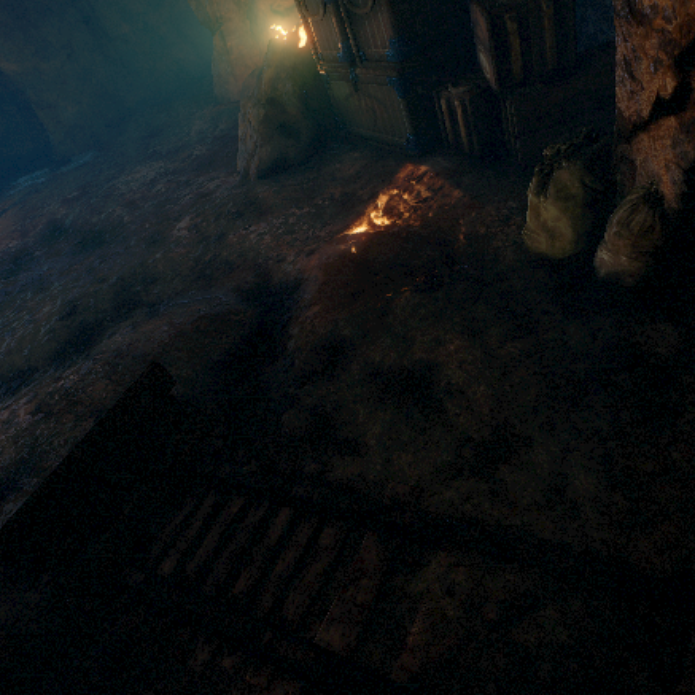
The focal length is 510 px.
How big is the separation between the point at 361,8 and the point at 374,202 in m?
1.91

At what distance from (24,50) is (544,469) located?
53.3 ft

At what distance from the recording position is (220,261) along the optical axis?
5.83 metres

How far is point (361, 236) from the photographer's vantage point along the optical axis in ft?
15.9

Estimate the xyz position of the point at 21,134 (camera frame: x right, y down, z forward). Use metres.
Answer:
(-9.79, -6.35, 16.28)

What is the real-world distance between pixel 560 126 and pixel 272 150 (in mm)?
3959

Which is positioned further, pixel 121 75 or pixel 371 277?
pixel 121 75

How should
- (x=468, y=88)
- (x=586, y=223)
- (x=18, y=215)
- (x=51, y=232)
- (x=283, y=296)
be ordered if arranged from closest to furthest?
(x=586, y=223) < (x=283, y=296) < (x=468, y=88) < (x=51, y=232) < (x=18, y=215)

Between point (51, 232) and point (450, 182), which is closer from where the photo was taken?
point (450, 182)

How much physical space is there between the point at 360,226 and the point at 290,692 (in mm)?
4090

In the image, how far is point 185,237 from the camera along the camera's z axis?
668 cm

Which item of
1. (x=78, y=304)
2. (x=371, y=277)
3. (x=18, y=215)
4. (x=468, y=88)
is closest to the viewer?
(x=371, y=277)

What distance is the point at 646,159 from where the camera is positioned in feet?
9.28

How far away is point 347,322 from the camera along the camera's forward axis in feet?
12.4

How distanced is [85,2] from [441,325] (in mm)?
16608

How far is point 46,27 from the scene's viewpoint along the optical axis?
13815 mm

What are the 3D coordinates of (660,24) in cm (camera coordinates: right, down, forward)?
(139, -142, 234)

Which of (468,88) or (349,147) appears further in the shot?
(349,147)

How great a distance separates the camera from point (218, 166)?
347 inches

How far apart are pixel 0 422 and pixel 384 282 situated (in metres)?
3.50

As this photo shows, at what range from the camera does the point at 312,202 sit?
5.99 metres

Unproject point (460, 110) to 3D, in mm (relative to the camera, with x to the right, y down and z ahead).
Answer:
(1098, -2253, 5061)

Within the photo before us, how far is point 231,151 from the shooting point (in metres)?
9.13
